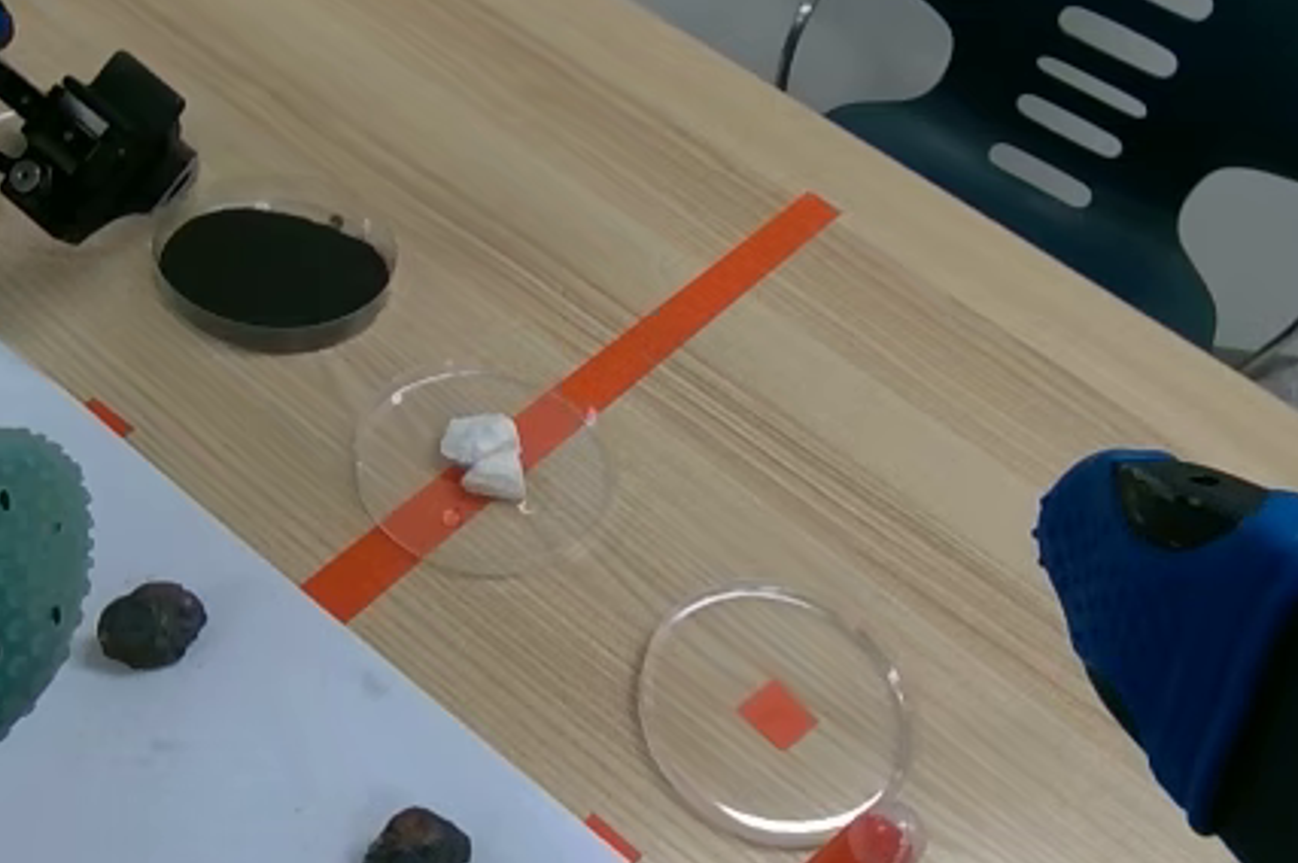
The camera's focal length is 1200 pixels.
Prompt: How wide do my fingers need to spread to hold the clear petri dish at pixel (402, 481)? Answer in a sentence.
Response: It's about 8.9 cm across.

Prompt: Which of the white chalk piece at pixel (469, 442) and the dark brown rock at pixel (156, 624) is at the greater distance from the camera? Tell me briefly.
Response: Probably the white chalk piece.

